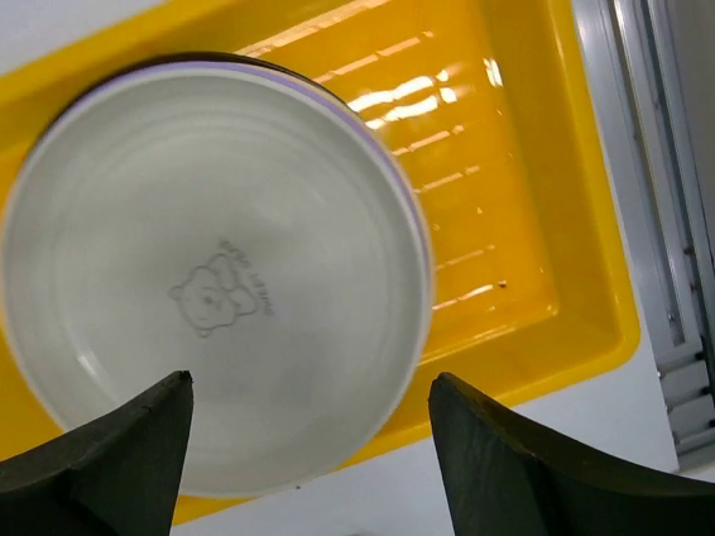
**Question:** In this wrist-cam shot, is the cream plate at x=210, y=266 on the left or the right side of the fingers?
**Answer:** Left.

**Question:** Give the horizontal offset in the image from the fingertips to the yellow bin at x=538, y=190. Use inches. Roughly is fine. Don't use digits.
**Answer:** Right five inches.

**Question:** From the tips of the fingers, how far forward along the approach axis is the cream plate, in inches? Roughly is fine. Don't use digits.
**Answer:** Three inches.

